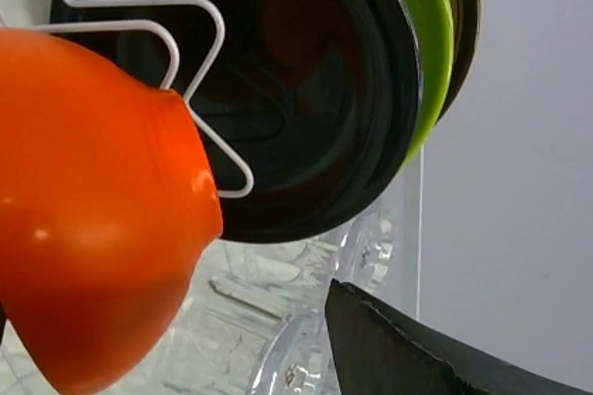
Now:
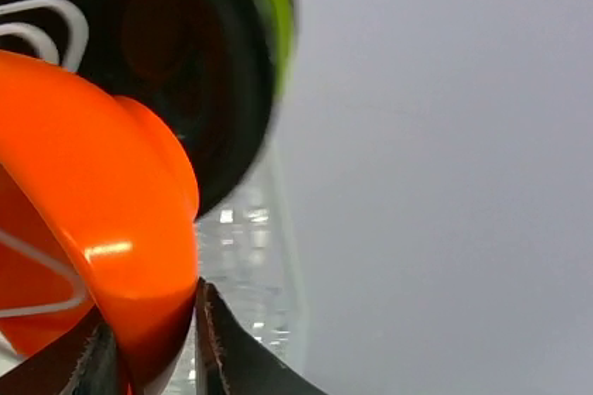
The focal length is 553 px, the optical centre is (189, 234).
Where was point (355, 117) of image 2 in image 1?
[547, 170]
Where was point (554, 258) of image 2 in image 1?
out of view
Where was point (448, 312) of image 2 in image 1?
out of view
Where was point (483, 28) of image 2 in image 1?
out of view
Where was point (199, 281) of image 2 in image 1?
moved
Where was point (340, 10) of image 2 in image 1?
[567, 46]
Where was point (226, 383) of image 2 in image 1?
on the gripper
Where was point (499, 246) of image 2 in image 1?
out of view
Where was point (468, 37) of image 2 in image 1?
out of view
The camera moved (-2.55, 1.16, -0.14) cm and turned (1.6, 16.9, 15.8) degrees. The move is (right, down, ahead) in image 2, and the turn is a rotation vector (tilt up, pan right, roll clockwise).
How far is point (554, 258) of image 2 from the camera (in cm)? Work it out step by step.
Match in image 1: out of view, so can't triangulate
Depth: about 46.4 cm
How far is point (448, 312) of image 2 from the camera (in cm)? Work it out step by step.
Match in image 1: out of view, so can't triangulate
Depth: about 49.5 cm
